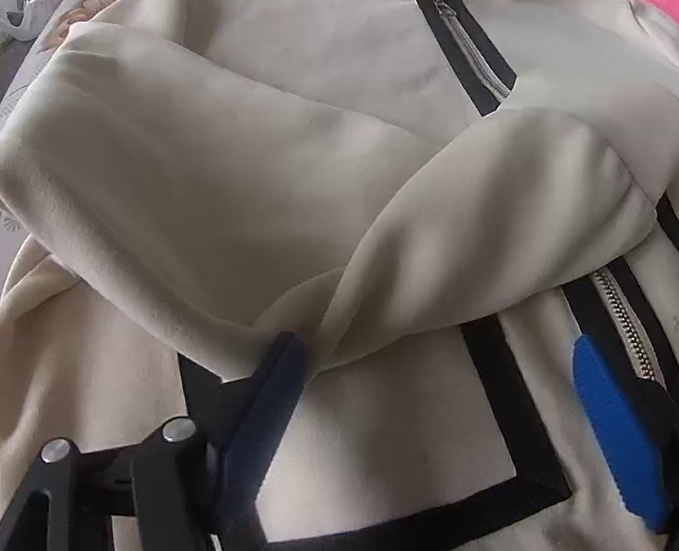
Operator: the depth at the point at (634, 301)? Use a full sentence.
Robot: From the lens, the point at (634, 301) is about 172 mm away.
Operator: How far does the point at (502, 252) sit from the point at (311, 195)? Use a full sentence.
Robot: The real-world distance between the point at (311, 195) and the point at (502, 252) is approximately 79 mm.
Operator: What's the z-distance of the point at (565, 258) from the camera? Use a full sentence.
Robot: Measured from the camera, the point at (565, 258) is 158 mm away.
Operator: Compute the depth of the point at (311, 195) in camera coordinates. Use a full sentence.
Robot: Judging by eye, the point at (311, 195) is 185 mm from the camera.
